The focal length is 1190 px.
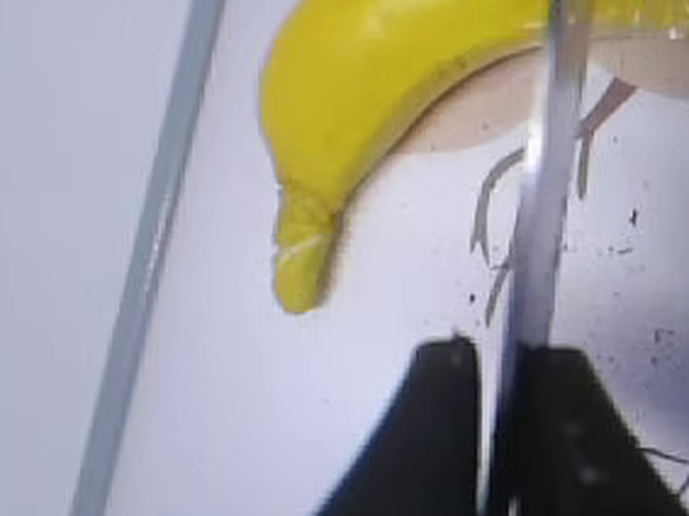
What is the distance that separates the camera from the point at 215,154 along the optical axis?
27.2cm

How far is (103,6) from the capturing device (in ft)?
0.929

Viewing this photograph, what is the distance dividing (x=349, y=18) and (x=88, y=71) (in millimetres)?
86

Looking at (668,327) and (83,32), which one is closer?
(668,327)

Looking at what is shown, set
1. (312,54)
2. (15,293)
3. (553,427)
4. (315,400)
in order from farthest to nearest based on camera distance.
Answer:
(15,293)
(315,400)
(312,54)
(553,427)

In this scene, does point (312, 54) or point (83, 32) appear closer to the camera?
point (312, 54)

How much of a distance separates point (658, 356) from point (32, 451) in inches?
5.86

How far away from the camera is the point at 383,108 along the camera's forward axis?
23.0cm

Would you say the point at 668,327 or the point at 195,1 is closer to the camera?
the point at 668,327

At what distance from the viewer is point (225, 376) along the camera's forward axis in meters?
0.275

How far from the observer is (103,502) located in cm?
28.9

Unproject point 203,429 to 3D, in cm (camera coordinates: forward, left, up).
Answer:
(27.8, 3.1, -3.8)

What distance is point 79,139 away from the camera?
28.8 centimetres

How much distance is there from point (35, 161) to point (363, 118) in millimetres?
97

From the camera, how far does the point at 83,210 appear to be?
289 millimetres

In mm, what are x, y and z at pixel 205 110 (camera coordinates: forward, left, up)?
(273, 31, 33)

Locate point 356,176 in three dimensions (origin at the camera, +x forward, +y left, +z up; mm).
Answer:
(245, -2, 17)

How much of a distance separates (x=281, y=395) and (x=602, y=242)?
0.079m

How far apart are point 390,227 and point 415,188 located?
0.033 ft

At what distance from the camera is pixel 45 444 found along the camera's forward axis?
0.972 feet

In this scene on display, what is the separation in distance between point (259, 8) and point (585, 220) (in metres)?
0.088

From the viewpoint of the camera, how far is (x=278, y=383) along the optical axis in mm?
270

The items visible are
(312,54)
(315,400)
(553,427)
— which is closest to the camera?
(553,427)
